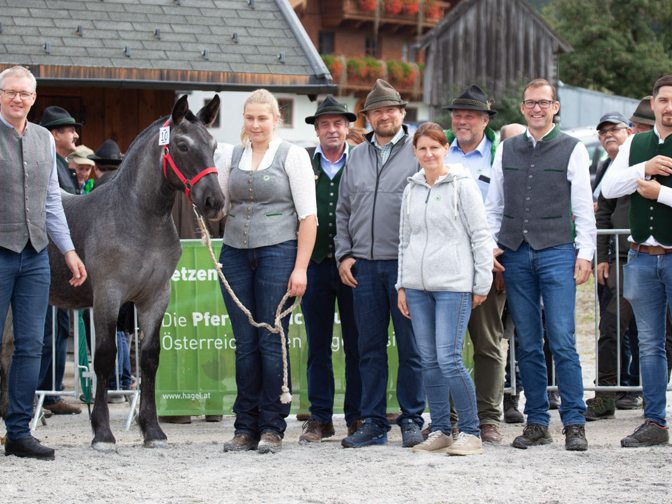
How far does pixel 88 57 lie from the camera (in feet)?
36.7

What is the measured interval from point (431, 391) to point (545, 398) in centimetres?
79

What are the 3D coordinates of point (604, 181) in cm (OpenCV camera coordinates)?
(173, -46, 600)

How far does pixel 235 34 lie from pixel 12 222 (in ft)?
23.0

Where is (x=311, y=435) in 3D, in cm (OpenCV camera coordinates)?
(-16, 121, 627)

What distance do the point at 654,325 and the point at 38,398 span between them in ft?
16.0

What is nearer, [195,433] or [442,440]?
[442,440]

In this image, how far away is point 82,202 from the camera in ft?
21.5

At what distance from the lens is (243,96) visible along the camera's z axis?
1189 inches

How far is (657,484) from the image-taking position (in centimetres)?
491

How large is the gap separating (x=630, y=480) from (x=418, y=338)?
145cm

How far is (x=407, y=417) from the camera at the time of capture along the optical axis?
6.15 m

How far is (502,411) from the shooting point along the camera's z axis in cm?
719

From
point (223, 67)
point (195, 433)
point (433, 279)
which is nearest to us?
point (433, 279)

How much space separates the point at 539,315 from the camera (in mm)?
5914

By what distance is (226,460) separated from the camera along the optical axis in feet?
18.5

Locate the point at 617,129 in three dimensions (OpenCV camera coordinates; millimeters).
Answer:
(2464, -1072, 8118)

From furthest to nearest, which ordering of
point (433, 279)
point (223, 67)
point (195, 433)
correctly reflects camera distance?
point (223, 67) → point (195, 433) → point (433, 279)

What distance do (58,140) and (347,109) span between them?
3222mm

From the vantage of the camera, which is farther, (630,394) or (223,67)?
(223,67)

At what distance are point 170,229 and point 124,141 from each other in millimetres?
6667

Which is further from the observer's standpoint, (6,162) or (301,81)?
(301,81)

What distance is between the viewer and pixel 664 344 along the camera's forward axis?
6.03 meters
